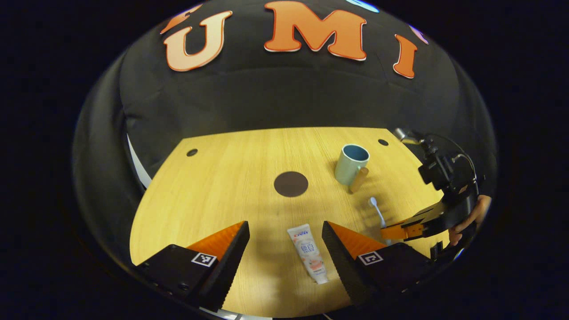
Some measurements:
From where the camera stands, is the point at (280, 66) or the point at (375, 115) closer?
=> point at (280, 66)
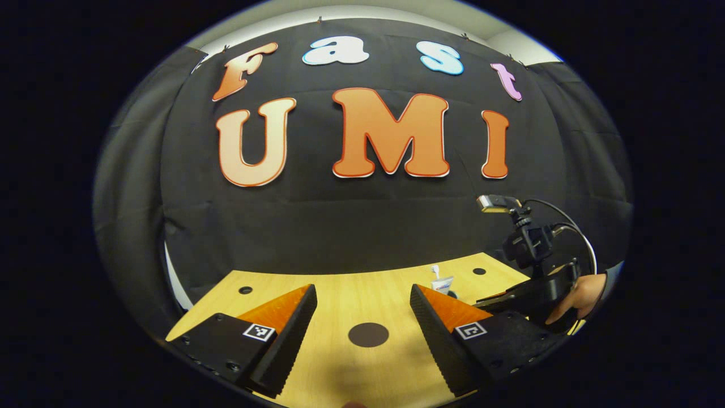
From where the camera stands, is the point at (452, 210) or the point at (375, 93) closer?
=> point at (375, 93)
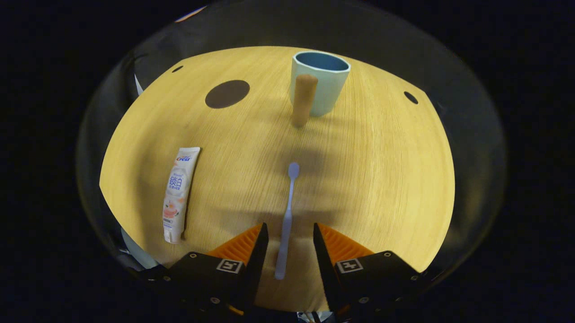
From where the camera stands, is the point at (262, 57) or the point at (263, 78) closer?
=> point at (263, 78)
